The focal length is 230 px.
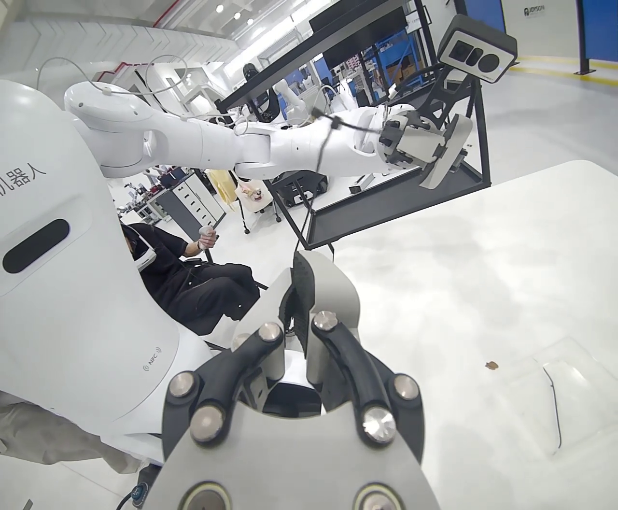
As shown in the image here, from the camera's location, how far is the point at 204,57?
13.551ft

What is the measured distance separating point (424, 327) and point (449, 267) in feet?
0.415

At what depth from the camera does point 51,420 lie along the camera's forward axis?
0.629m

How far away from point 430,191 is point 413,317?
66.0 cm

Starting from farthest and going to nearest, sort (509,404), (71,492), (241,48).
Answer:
(241,48) > (71,492) > (509,404)

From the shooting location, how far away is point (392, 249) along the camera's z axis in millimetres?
516

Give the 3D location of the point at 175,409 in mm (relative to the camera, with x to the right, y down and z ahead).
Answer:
(-34, 43, 64)

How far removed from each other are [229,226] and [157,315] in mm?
1740

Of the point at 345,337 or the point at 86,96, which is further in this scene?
the point at 86,96

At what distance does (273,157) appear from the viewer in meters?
0.474

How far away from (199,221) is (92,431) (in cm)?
186.4

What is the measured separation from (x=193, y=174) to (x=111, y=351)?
7.200ft

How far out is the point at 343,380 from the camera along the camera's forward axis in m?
0.068

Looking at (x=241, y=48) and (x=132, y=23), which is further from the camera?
(x=241, y=48)

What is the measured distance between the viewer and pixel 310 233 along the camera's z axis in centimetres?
101.7

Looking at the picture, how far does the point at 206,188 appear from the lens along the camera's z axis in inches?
88.37

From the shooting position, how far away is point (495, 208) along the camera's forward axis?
1.504 ft

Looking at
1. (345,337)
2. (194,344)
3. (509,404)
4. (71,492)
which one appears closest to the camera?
(345,337)

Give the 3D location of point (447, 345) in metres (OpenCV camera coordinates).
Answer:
(0.211, 0.136, 0.337)

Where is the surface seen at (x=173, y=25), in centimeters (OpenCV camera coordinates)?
(-210.6, -373.5, 362.3)

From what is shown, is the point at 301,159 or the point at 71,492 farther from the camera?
the point at 71,492

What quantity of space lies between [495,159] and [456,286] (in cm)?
140.2

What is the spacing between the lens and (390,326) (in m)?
0.396
